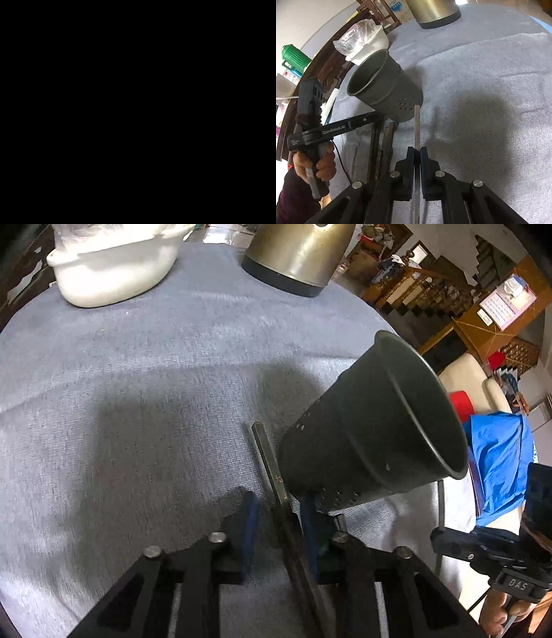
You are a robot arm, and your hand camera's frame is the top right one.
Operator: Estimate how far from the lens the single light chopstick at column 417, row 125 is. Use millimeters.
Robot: Depth: 136 mm.
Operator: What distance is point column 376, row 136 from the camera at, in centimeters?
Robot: I'd say 21.9 cm.
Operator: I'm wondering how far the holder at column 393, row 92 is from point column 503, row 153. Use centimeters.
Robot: It's about 15.8 cm.
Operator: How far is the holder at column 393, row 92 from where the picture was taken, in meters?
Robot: About 0.155 m from the camera.
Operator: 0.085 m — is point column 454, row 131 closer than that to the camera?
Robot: No.
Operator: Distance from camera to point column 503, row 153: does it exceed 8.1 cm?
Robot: Yes.
